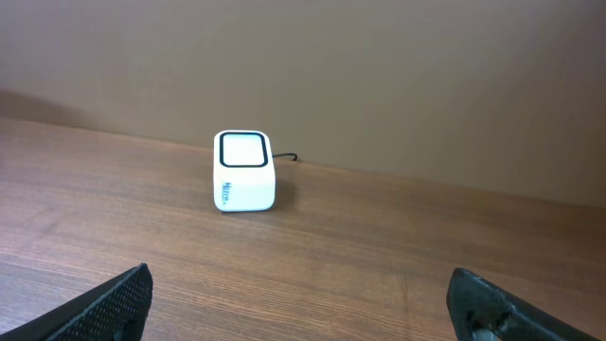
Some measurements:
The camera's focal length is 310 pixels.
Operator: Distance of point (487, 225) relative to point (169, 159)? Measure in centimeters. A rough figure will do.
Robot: 58 centimeters
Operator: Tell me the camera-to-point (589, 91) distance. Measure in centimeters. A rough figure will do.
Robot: 50 centimeters
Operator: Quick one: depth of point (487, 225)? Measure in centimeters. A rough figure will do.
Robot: 48 centimeters
